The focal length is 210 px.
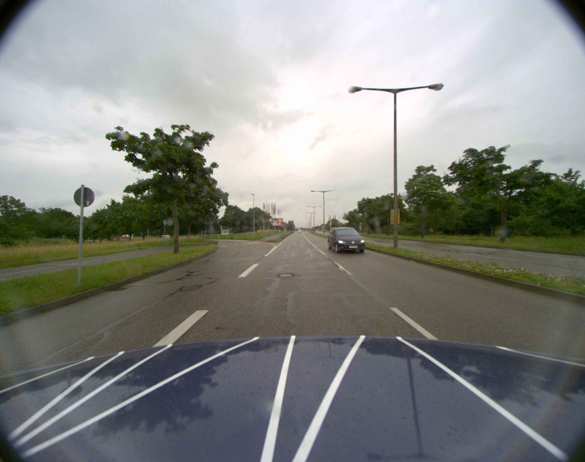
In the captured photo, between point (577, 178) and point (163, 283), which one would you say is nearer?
point (163, 283)

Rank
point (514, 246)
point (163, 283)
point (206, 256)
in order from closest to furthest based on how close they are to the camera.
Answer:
point (163, 283) → point (206, 256) → point (514, 246)

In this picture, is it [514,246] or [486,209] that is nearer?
[514,246]

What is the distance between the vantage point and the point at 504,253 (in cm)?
1459

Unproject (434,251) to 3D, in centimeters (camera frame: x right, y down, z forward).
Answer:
(1042, 133, 1524)

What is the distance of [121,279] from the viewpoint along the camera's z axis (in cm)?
730

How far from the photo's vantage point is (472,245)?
20.4 m

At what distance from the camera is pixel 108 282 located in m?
6.66

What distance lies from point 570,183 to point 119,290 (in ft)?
169

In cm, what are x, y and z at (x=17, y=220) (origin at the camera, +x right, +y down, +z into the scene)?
(-7408, -355, 5507)

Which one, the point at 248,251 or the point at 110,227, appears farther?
the point at 110,227

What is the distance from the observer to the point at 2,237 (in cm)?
4249

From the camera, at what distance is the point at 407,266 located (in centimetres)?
870

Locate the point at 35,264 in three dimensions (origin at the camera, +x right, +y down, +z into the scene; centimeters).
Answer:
(-1257, 154, 1000)

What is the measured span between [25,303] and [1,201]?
285 feet

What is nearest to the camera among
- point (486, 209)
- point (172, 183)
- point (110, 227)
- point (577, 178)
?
point (172, 183)

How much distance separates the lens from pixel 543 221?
29.7 m

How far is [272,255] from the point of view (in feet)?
45.9

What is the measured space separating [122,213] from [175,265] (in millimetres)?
59674

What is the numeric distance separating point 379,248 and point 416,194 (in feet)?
60.5

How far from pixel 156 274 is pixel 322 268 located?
23.0 ft

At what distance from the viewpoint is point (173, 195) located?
42.6 feet

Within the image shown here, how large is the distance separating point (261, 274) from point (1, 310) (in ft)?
20.2
